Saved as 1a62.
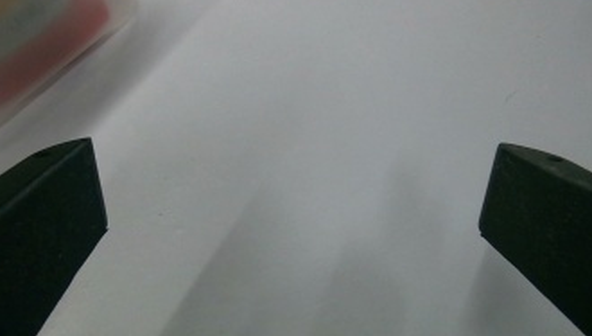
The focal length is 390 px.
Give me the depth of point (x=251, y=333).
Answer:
4.7 inches.
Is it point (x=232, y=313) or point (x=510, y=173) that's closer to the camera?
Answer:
Point (x=510, y=173).
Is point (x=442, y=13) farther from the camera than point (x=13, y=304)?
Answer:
Yes.
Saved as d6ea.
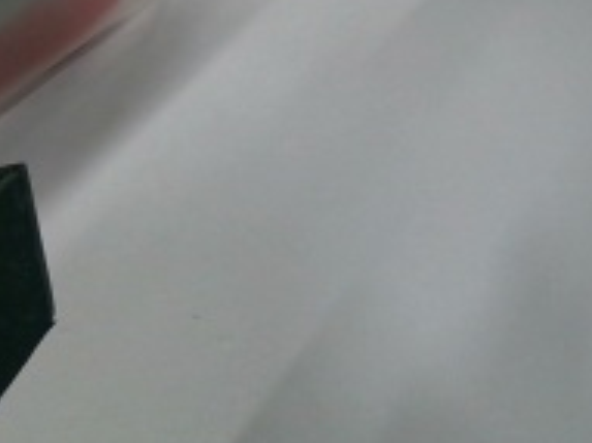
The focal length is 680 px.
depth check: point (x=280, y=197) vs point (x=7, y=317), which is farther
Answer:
Point (x=280, y=197).
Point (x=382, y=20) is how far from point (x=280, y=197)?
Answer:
2.7 inches.
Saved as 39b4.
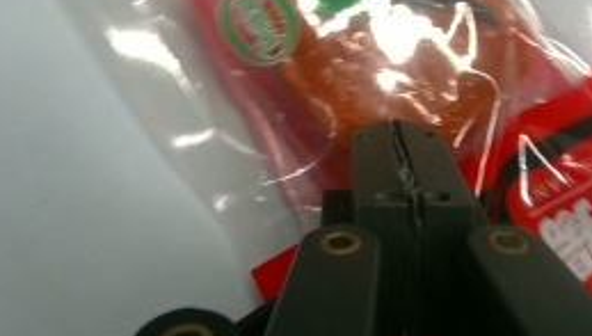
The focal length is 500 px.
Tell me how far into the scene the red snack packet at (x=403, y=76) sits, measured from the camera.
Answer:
4.3 inches.
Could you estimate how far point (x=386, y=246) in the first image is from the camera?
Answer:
5.1 inches.
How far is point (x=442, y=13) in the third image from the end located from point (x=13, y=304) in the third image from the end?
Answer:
7.3 inches.
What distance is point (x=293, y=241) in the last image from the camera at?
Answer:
4.0 inches.
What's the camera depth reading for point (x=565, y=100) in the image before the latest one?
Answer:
6.7 inches.
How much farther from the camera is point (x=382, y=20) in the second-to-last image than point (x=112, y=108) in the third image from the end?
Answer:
1.2 inches.
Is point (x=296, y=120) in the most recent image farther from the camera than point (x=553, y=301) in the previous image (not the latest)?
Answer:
No.
